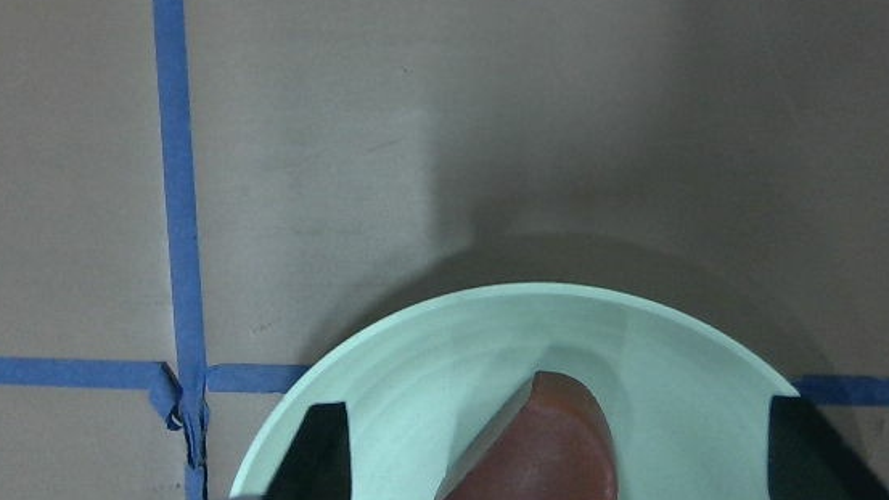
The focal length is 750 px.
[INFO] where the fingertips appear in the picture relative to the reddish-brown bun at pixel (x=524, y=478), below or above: Above.
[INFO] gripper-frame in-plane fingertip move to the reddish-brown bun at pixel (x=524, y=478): Left: 0.5 cm, down: 3.3 cm.
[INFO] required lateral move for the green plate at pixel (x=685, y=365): Right.
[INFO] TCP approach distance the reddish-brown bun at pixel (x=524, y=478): 3.7 cm.
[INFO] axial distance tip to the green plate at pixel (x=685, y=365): 6.4 cm.
